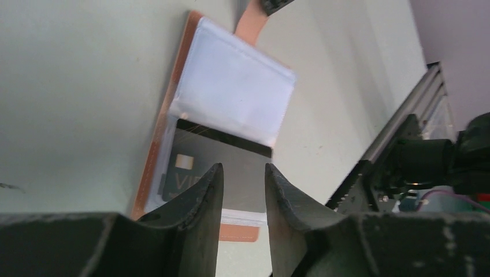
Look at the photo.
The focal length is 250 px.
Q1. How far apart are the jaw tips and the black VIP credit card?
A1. 35 mm.

